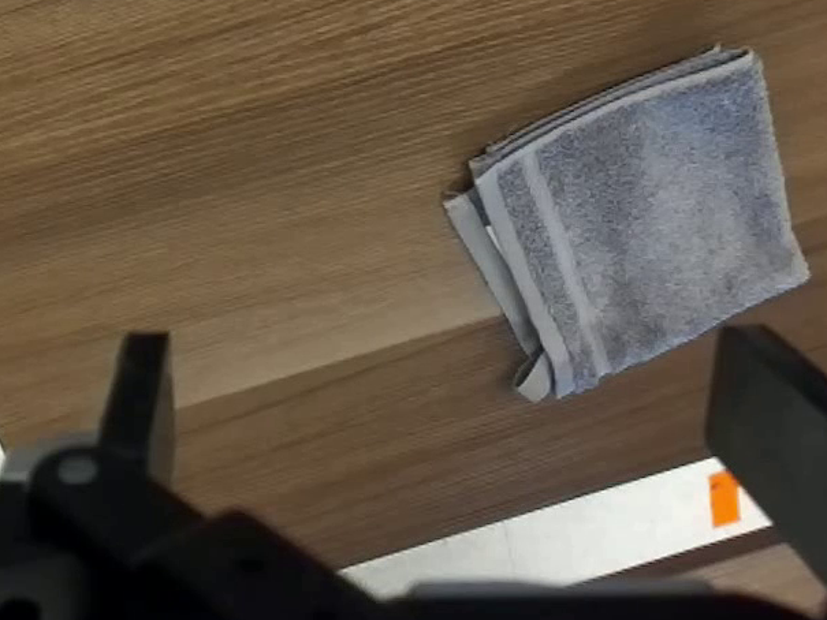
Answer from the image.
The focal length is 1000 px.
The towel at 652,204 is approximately 7.5 inches in width.
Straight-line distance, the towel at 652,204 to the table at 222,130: 10.6 inches.
